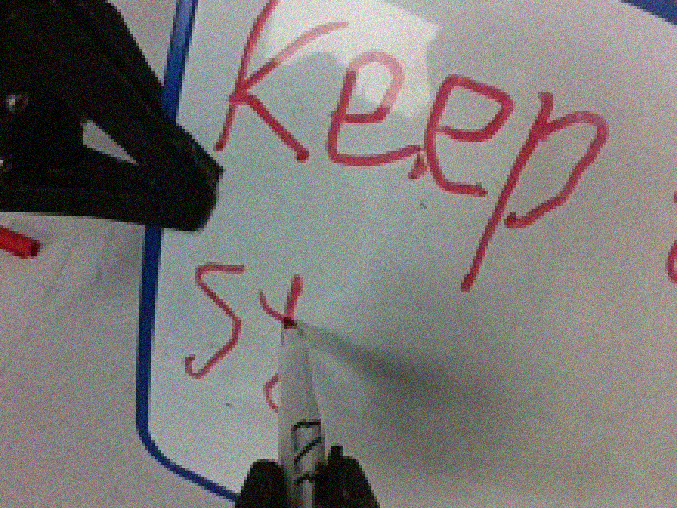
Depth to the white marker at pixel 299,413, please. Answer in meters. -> About 0.104 m from the camera.
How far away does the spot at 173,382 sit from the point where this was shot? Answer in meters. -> The spot at 173,382 sits about 0.160 m away.
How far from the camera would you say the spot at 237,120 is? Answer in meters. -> Depth: 0.121 m.
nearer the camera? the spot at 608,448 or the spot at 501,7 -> It looks like the spot at 501,7 is nearer.
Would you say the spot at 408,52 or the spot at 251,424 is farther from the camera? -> The spot at 251,424, I'd say.
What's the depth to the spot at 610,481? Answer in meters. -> Maybe 0.129 m.
